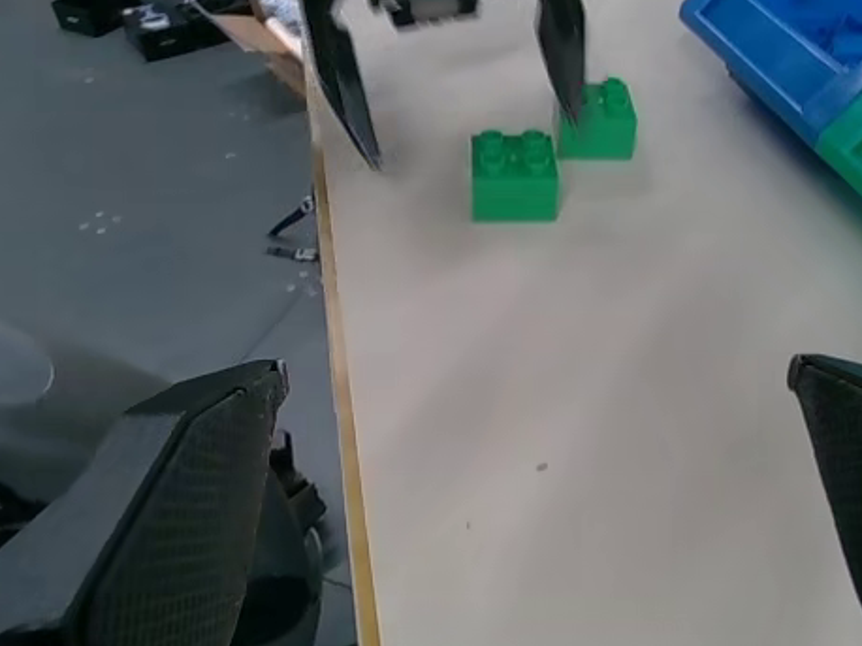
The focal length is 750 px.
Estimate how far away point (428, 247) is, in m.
0.27
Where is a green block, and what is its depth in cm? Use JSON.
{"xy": [514, 172], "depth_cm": 27.1}
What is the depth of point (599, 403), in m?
0.22
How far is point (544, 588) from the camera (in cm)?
18.0
